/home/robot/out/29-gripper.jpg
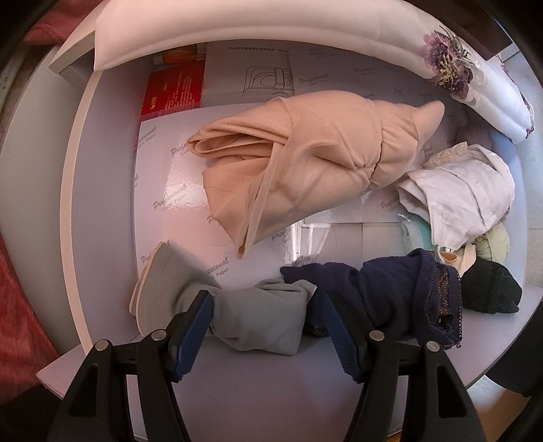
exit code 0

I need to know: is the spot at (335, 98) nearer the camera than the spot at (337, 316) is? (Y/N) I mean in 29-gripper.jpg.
N.

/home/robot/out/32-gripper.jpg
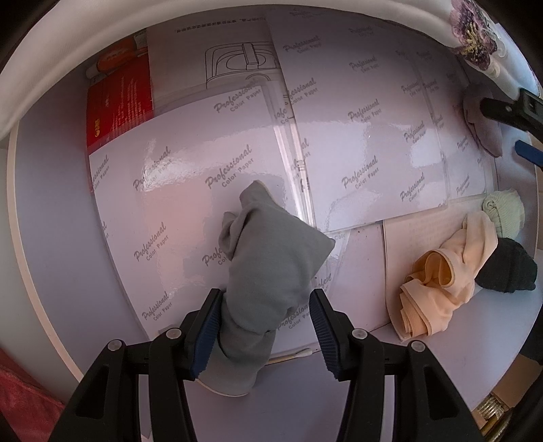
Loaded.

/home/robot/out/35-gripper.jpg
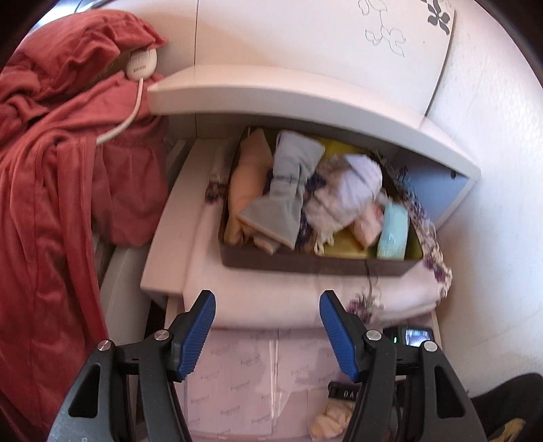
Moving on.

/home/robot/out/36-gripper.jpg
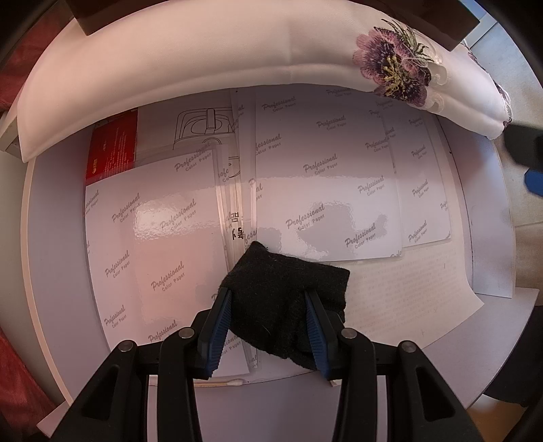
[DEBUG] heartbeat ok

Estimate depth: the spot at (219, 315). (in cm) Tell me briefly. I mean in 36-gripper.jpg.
Somewhere near 8.5 centimetres.

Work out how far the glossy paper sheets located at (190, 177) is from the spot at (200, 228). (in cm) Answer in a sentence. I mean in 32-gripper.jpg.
The distance is about 3.3 centimetres.

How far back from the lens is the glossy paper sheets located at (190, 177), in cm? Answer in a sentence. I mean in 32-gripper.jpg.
I'd say 14.2 centimetres.

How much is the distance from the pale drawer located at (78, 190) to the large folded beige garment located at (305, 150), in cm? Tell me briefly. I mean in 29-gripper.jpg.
Looks like 16.6 centimetres.

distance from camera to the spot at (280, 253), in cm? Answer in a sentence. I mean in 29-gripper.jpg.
It's about 21.2 centimetres away.

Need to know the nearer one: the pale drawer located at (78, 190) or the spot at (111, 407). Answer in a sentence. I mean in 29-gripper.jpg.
The spot at (111, 407) is closer.

